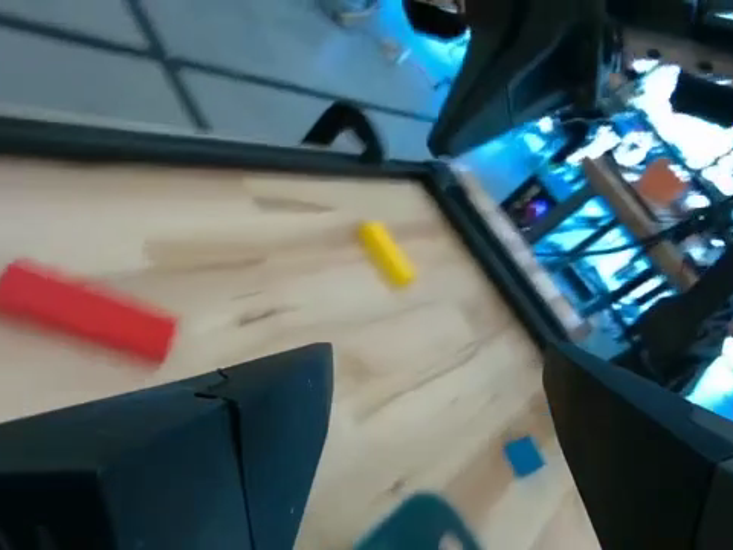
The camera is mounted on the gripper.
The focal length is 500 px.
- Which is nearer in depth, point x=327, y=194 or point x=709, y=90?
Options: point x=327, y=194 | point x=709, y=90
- point x=709, y=90
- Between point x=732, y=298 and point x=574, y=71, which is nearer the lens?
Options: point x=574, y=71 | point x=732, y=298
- point x=574, y=71
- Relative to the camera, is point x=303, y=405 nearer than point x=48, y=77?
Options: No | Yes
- Yes
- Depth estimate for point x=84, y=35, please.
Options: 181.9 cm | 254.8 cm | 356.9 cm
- 181.9 cm
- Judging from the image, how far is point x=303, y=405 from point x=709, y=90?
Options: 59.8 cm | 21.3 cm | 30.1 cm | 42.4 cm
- 21.3 cm
